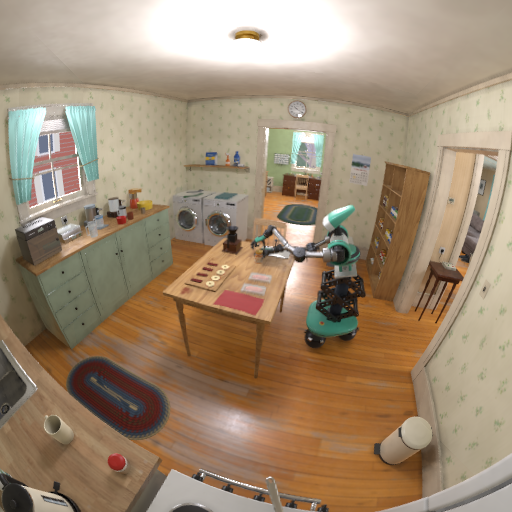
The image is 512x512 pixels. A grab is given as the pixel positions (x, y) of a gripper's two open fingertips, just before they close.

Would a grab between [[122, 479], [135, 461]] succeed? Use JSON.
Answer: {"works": false, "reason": "slips"}

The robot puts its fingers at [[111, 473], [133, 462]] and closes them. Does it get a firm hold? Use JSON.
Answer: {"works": true}

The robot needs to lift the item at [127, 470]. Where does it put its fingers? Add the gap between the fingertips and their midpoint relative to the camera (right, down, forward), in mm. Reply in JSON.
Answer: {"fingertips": [[113, 473], [125, 455]], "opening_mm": 80, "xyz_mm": [-418, 639, 443]}

